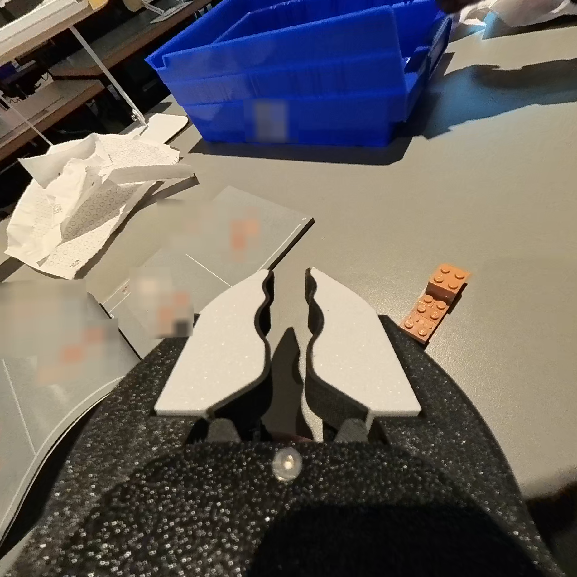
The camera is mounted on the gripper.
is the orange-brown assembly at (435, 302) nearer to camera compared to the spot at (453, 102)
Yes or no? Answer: Yes.
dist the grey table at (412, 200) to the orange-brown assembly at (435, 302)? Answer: Roughly 10.0 centimetres.
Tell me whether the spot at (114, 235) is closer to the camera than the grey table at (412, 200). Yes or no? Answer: No.
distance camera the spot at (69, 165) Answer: Roughly 31.3 centimetres.
